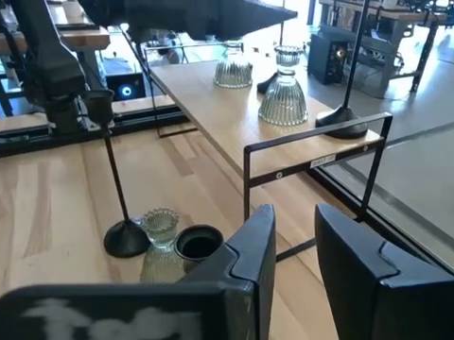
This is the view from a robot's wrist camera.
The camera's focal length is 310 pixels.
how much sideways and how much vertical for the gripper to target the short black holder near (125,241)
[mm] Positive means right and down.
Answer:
(-201, 173)
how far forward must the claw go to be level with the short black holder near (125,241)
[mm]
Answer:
243
